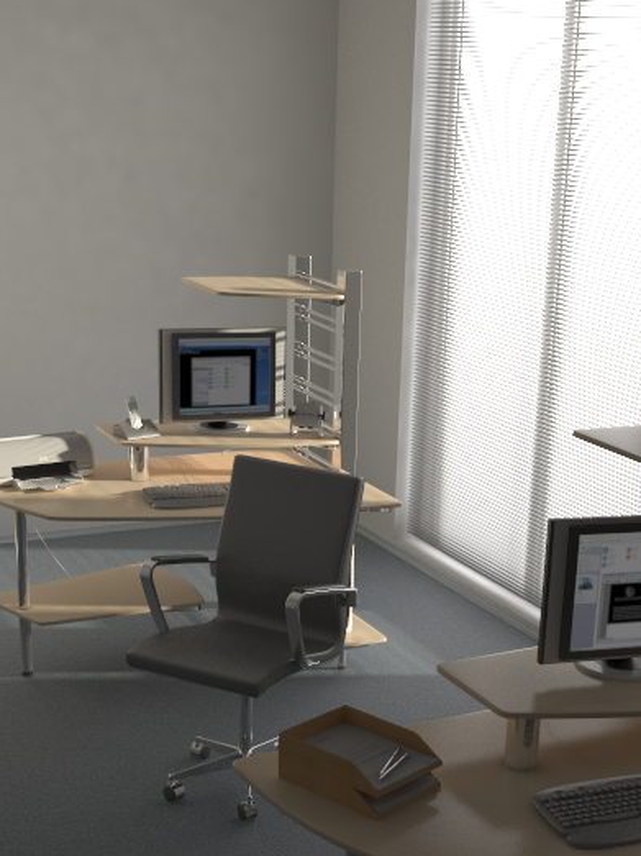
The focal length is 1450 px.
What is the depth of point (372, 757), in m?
3.371
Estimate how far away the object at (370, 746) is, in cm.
337.1
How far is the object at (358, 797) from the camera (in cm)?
339.0
